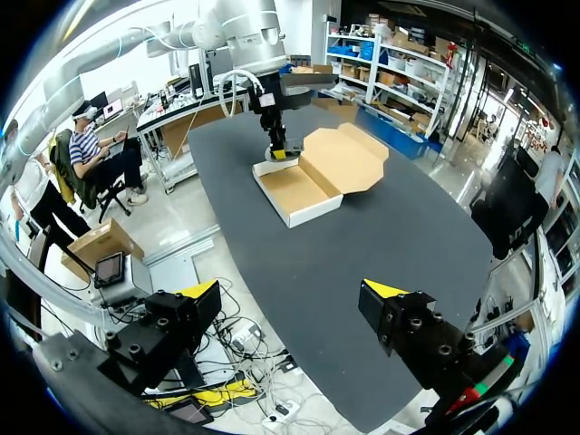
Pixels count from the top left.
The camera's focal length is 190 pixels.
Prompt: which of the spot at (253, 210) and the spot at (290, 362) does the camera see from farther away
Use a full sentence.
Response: Checking the spot at (253, 210) against the spot at (290, 362), the farther from the camera turns out to be the spot at (290, 362).

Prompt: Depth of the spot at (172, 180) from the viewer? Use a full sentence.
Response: In camera coordinates, the spot at (172, 180) has a depth of 1473 millimeters.

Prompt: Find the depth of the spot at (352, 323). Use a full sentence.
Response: From where the picture was taken, the spot at (352, 323) is about 285 millimeters away.

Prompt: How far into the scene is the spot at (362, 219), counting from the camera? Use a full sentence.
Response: The spot at (362, 219) lies at roughly 431 millimeters from the camera.

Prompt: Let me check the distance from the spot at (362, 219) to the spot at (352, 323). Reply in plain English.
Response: Straight-line distance, the spot at (362, 219) to the spot at (352, 323): 240 millimeters.

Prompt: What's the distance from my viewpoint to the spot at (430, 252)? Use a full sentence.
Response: The distance from the camera to the spot at (430, 252) is 372 millimeters.

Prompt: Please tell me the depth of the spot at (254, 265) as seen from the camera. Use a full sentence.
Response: Relative to the camera, the spot at (254, 265) sits at a depth of 354 millimeters.

